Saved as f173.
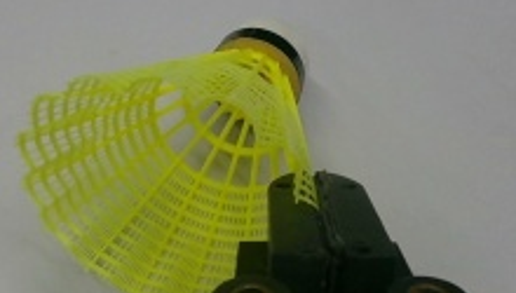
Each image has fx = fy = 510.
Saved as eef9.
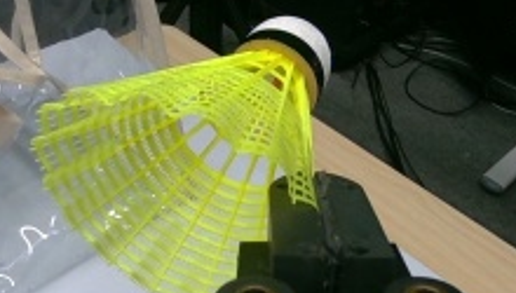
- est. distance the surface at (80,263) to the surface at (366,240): 33.9 cm.
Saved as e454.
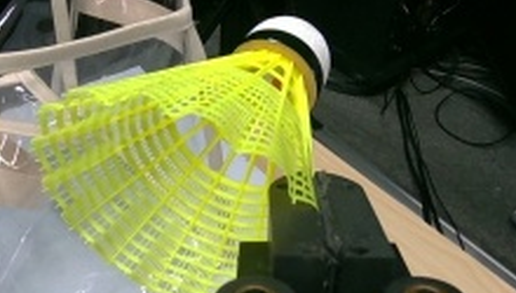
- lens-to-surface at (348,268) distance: 7.7 cm.
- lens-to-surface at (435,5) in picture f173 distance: 19.9 cm.
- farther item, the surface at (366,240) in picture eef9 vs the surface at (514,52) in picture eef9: The surface at (514,52) in picture eef9.
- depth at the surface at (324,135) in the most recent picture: 158.3 cm.
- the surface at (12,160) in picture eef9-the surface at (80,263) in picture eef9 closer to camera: The surface at (80,263) in picture eef9.
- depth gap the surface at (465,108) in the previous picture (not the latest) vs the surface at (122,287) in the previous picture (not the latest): 131.4 cm.
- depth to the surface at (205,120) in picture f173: 12.2 cm.
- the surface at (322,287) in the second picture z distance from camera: 7.9 cm.
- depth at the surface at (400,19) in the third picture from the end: 19.1 cm.
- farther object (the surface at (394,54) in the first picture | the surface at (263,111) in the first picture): The surface at (394,54) in the first picture.
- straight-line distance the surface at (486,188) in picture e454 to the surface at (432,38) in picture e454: 65.5 cm.
